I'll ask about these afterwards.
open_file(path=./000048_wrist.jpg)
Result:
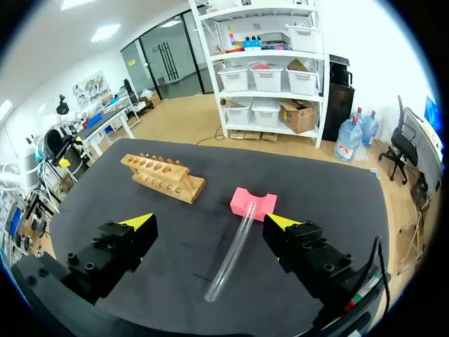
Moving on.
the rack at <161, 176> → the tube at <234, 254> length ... 0.21 meters
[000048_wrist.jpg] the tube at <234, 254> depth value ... 0.22 meters
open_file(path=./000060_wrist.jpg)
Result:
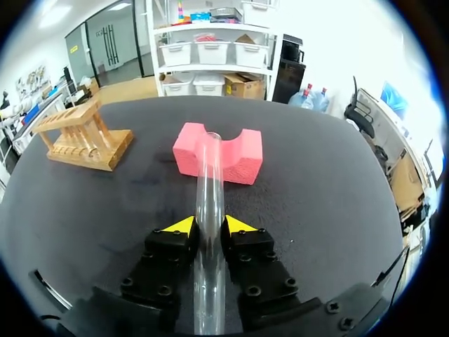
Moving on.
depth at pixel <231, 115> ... 0.24 meters
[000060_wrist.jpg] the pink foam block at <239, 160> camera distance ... 0.13 meters
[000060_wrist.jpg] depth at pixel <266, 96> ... 1.47 meters
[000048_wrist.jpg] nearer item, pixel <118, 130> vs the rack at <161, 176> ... the rack at <161, 176>
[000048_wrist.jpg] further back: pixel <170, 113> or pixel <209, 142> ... pixel <170, 113>
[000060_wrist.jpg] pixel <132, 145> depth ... 0.19 meters
